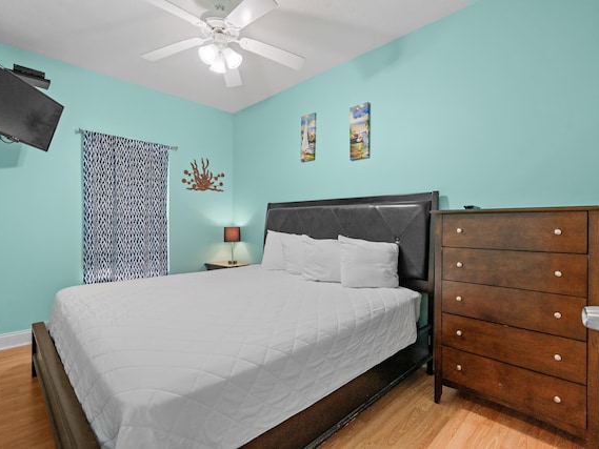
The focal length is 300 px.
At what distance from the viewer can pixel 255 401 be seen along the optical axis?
3.89 feet

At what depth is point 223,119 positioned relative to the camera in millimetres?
4431

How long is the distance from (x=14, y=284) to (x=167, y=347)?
2.66m

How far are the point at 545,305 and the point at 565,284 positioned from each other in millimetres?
146

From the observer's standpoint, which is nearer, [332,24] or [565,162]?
[565,162]

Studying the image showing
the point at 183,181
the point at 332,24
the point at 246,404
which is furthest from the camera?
the point at 183,181

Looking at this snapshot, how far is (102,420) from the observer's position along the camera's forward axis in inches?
40.3

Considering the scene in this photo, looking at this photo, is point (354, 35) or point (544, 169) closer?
point (544, 169)

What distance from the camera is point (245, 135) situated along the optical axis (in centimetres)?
433

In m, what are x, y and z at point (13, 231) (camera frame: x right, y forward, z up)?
(-2.68, 2.83, -0.07)

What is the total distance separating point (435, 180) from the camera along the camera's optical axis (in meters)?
2.52

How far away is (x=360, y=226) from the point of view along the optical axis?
111 inches

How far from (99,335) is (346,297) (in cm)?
141

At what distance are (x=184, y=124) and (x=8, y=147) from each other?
1.78 m

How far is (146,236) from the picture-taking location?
3654mm

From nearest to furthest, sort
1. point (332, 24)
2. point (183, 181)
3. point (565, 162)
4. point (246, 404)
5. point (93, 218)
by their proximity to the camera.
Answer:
point (246, 404)
point (565, 162)
point (332, 24)
point (93, 218)
point (183, 181)

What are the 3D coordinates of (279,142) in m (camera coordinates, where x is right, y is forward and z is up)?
(-0.25, 3.82, 1.03)

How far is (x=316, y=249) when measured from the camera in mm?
2667

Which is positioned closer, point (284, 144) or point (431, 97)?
point (431, 97)

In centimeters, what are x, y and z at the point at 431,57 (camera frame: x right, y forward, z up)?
(109, 253, 139)

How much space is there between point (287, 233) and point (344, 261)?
1087 millimetres

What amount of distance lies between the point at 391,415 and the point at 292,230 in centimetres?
203

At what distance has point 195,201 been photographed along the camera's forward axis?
4.13 meters
